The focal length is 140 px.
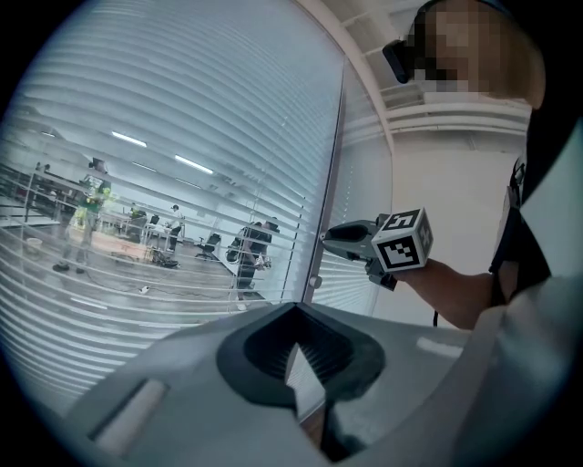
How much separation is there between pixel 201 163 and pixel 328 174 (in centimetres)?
31.4

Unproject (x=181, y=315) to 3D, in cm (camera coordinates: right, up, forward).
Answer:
(-16.8, -12.4, 15.5)

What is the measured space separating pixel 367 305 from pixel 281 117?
1145 mm

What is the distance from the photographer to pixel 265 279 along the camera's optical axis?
0.855 feet

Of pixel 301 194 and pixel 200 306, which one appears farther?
pixel 301 194

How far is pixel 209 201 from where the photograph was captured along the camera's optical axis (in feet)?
0.591

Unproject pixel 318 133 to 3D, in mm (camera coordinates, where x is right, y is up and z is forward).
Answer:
(71, 279, 334)

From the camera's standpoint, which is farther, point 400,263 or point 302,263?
point 302,263

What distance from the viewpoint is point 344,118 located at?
0.434 metres

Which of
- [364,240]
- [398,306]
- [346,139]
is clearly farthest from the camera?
[398,306]

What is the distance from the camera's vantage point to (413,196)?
42.22 inches

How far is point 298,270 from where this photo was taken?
1.048ft

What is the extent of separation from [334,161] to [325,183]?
0.266 feet

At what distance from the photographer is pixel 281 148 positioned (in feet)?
0.851

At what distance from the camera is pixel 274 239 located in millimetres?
270

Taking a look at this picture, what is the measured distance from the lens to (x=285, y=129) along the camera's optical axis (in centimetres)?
26.0

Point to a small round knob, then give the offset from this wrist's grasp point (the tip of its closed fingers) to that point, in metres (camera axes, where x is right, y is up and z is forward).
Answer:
(314, 283), offset (0.044, -0.069, 0.210)

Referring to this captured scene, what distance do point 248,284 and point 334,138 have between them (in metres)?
0.477
